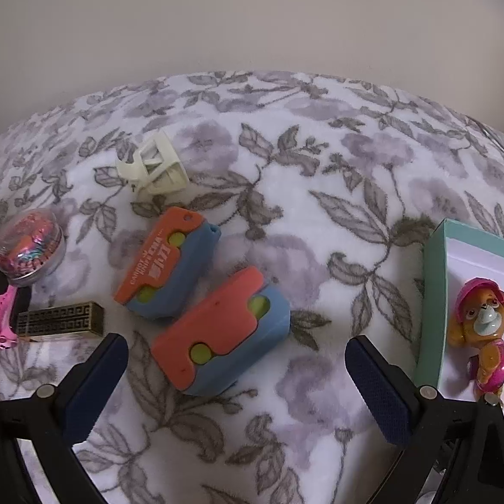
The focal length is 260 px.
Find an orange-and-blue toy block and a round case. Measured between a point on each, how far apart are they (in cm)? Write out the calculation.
Orange-and-blue toy block: at (221, 338), depth: about 12.1 cm
Round case: at (27, 248), depth: about 14.9 cm
Difference across the image: about 15.2 cm
Depth difference = 14.9 - 12.1 = 2.8 cm
Straight-line distance = sqrt(difference across the image^2 + depth difference^2) = sqrt(15.2^2 + 2.8^2) = 15.5 cm
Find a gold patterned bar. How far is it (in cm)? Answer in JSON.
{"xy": [59, 320], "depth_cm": 14.2}
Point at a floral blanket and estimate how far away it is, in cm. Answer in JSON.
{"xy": [315, 163], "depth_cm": 19.0}
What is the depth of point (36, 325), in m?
0.143
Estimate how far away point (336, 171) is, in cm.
18.3
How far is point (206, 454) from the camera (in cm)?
10.9
